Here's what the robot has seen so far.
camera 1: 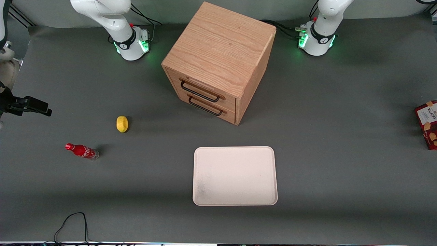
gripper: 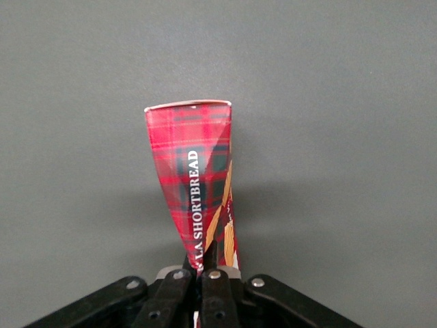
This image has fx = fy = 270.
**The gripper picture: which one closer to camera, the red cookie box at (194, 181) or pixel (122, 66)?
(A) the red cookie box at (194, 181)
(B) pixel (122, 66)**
(A)

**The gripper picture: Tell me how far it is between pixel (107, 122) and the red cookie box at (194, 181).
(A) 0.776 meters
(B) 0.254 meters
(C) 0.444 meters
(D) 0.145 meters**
(D)

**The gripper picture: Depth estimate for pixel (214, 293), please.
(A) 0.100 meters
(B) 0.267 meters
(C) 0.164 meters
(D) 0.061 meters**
(A)

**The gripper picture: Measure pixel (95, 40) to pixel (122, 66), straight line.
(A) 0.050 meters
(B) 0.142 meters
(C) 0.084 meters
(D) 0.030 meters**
(D)

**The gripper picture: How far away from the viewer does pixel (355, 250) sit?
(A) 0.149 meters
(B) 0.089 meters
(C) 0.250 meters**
(C)

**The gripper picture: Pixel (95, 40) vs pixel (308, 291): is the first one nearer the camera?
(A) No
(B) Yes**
(B)

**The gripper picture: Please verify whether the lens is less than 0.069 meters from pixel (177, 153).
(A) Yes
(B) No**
(B)

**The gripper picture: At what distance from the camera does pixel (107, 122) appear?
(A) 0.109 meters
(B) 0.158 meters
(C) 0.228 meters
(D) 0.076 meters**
(C)

